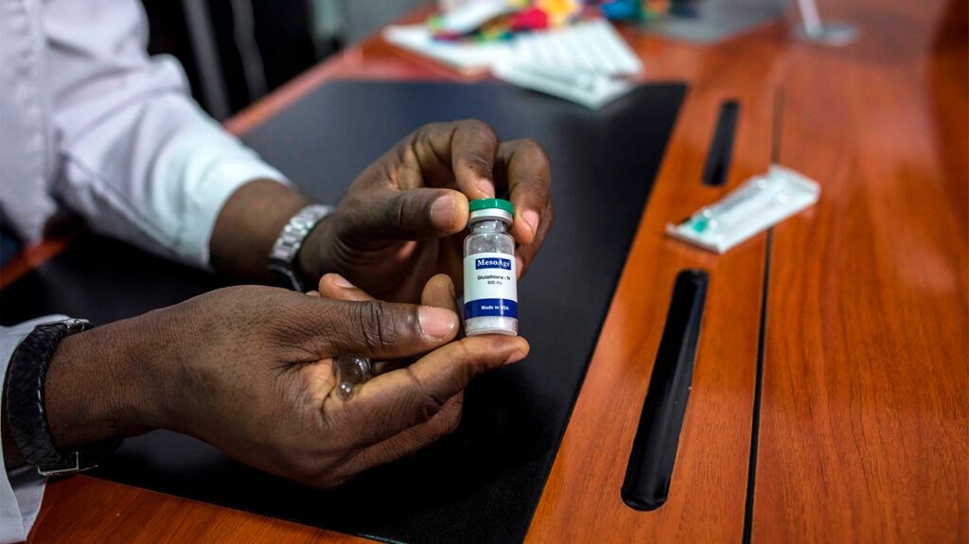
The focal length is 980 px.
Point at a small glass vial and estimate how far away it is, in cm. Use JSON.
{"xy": [490, 270], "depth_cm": 37.5}
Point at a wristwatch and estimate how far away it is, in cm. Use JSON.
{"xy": [293, 245], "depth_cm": 49.8}
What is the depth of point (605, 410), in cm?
40.9
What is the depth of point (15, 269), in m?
0.549
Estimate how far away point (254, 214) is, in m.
0.528
